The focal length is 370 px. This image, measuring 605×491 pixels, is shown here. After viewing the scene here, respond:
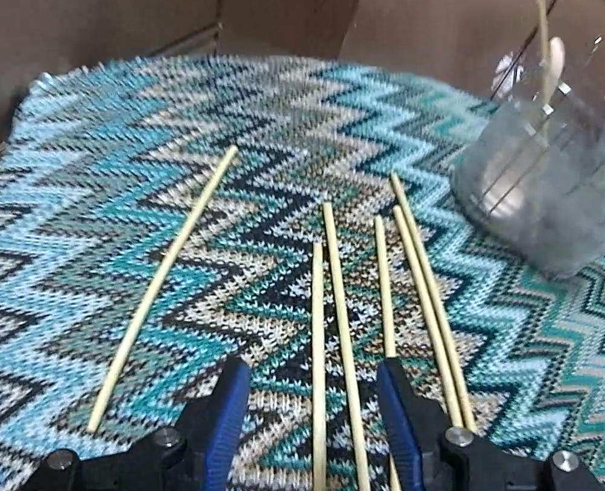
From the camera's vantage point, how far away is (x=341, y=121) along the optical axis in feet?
0.951

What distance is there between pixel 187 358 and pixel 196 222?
0.263ft

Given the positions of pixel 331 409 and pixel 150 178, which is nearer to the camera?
pixel 331 409

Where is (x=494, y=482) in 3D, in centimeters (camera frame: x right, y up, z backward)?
(3.9, -4.7, -5.6)

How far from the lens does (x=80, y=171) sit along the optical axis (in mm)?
211

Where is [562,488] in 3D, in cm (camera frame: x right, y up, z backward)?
(5.4, -5.0, -5.0)

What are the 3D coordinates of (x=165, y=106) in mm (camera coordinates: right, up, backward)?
(-106, 108, -259)

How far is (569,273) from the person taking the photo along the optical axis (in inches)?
9.80

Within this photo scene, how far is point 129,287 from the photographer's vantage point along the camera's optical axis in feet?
0.594

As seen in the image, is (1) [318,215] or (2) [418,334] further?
(1) [318,215]

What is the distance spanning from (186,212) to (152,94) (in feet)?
0.411

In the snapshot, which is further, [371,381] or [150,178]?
[150,178]

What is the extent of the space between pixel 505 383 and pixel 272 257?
16.7 centimetres

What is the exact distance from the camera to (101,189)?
0.683 ft

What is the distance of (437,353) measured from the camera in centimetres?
19.7

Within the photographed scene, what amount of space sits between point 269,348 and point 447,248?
144 millimetres

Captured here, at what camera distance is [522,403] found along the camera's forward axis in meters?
0.191

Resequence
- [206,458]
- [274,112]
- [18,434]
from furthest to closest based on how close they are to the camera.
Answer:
1. [274,112]
2. [18,434]
3. [206,458]

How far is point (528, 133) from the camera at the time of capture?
199 mm

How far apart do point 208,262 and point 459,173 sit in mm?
200

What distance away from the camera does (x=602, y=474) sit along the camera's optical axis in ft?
0.549

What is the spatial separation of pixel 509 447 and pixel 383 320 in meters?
0.115

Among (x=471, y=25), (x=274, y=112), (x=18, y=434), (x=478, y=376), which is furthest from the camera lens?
(x=471, y=25)
